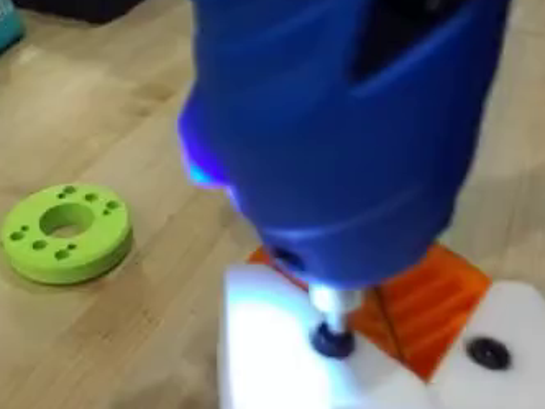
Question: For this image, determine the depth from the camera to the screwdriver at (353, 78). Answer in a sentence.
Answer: The screwdriver at (353, 78) sits about 3.9 inches away.

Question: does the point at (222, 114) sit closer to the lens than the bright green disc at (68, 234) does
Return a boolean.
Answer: True

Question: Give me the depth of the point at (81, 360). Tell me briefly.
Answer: 13.3 inches from the camera.

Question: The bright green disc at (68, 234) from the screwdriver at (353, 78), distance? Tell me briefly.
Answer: Estimated: 14.1 inches.

